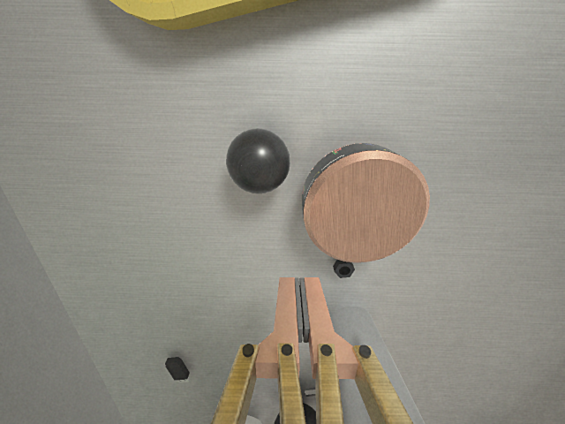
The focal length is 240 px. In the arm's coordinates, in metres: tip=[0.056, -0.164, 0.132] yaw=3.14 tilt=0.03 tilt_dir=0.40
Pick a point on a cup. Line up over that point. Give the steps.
Cup: pixel (366, 333)
Spot straight below the gripper: (295, 222)
Offset right in the picture: about 0.066 m
Offset up in the picture: about -0.094 m
Picture right, in the arm's axes = (cos(yaw), sin(yaw)) = (cos(3.14), sin(3.14)) = (-1.000, 0.002)
Picture up, in the arm's axes = (-sin(yaw), cos(yaw)) = (-0.002, -1.000)
Move = offset right * picture right + offset up * picture up = 0.066 * (-1.000, 0.002) + (-0.094) * (-0.002, -1.000) = (-0.066, 0.094) m
Goal = tip + move = (0.056, -0.164) + (-0.066, 0.094) = (-0.010, -0.070) m
Distance to move = sqrt((-0.066)^2 + 0.094^2) = 0.115 m
Lined up to begin with (within 0.02 m)? 0.115 >= 0.02, so no
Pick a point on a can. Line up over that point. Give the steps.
Can: pixel (364, 202)
Spot straight below the gripper: (295, 222)
Offset right in the picture: about 0.043 m
Offset up in the picture: about 0.034 m
Picture right, in the arm's axes = (cos(yaw), sin(yaw)) = (cos(3.14), sin(3.14)) = (-1.000, 0.002)
Picture up, in the arm's axes = (-sin(yaw), cos(yaw)) = (-0.002, -1.000)
Move = offset right * picture right + offset up * picture up = 0.043 * (-1.000, 0.002) + 0.034 * (-0.002, -1.000) = (-0.043, -0.034) m
Goal = tip + move = (0.056, -0.164) + (-0.043, -0.034) = (0.013, -0.198) m
Distance to move = sqrt((-0.043)^2 + (-0.034)^2) = 0.055 m
Lined up to begin with (within 0.02 m)? 0.055 >= 0.02, so no
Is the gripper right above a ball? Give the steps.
Ball: pixel (258, 161)
Spot straight below the gripper: (295, 222)
Offset right in the picture: about -0.025 m
Offset up in the picture: about 0.062 m
Picture right, in the arm's axes = (cos(yaw), sin(yaw)) = (cos(3.14), sin(3.14)) = (-1.000, 0.002)
Picture up, in the arm's axes = (-sin(yaw), cos(yaw)) = (-0.002, -1.000)
Move = offset right * picture right + offset up * picture up = -0.025 * (-1.000, 0.002) + 0.062 * (-0.002, -1.000) = (0.025, -0.062) m
Goal = tip + move = (0.056, -0.164) + (0.025, -0.062) = (0.081, -0.226) m
Distance to move = sqrt(0.025^2 + (-0.062)^2) = 0.067 m
Lined up (within 0.02 m)? 0.067 >= 0.02, so no
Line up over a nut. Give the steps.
Nut: pixel (344, 271)
Spot straight below the gripper: (295, 222)
Offset right in the picture: about 0.047 m
Offset up in the picture: about -0.049 m
Picture right, in the arm's axes = (cos(yaw), sin(yaw)) = (cos(3.14), sin(3.14)) = (-1.000, 0.002)
Picture up, in the arm's axes = (-sin(yaw), cos(yaw)) = (-0.002, -1.000)
Move = offset right * picture right + offset up * picture up = 0.047 * (-1.000, 0.002) + (-0.049) * (-0.002, -1.000) = (-0.047, 0.049) m
Goal = tip + move = (0.056, -0.164) + (-0.047, 0.049) = (0.009, -0.115) m
Distance to move = sqrt((-0.047)^2 + 0.049^2) = 0.068 m
Lined up to begin with (within 0.02 m)? 0.068 >= 0.02, so no
